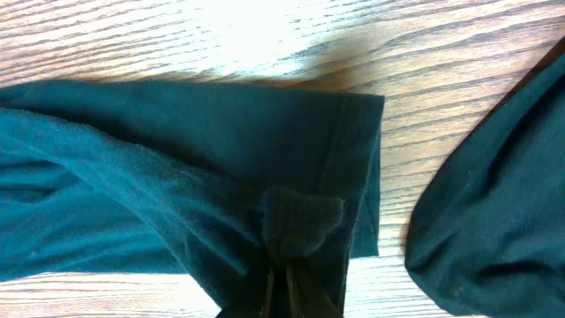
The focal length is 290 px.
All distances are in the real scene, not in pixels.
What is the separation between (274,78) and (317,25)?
36 millimetres

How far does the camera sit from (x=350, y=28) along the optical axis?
0.153 meters

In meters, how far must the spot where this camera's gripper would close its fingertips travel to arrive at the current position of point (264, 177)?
0.093

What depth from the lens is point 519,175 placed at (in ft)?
0.522

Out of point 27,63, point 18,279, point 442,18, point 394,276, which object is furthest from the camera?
point 18,279

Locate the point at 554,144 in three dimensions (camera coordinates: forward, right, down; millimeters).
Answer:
(148, 143, -7)

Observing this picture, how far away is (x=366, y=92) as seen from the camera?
0.165 meters

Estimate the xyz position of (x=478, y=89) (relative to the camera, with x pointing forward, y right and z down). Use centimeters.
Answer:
(15.8, 11.0, -3.8)

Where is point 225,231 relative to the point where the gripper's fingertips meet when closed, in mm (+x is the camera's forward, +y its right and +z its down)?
(83, -34, 11)

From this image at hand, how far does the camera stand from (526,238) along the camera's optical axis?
175 millimetres

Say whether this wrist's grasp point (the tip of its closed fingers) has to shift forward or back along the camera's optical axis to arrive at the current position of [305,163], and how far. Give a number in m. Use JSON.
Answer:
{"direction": "forward", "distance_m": 0.083}

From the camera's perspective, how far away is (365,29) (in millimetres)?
153

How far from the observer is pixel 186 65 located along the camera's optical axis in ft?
0.553

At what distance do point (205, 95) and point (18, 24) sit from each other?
0.387 ft

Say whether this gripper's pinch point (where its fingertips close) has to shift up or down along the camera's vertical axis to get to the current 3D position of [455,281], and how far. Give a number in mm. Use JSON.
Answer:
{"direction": "down", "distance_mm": 45}

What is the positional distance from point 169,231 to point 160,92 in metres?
0.093

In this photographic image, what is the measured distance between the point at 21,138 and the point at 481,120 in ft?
0.935

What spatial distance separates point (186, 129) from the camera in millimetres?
181

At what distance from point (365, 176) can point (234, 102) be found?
90 millimetres

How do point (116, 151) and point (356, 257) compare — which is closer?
point (116, 151)

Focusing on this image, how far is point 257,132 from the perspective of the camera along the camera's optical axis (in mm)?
177

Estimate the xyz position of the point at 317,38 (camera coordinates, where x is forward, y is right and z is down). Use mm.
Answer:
(156, 20, -65)

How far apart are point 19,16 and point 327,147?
0.197m

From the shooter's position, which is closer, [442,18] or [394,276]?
[442,18]

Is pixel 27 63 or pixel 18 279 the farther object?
pixel 18 279

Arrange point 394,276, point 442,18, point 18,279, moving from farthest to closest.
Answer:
point 18,279, point 394,276, point 442,18

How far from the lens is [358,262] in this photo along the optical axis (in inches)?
8.31
